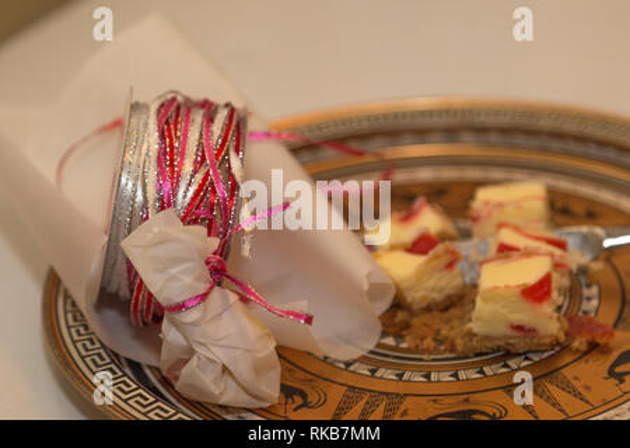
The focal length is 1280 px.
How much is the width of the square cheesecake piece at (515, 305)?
Approximately 30 mm.
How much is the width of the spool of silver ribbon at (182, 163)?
Approximately 43 mm.
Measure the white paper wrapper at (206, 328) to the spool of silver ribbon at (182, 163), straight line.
Approximately 55 mm.
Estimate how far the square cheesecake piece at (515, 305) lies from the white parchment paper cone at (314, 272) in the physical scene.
Approximately 70 mm.
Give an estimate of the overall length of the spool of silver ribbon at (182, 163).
Approximately 69 mm.
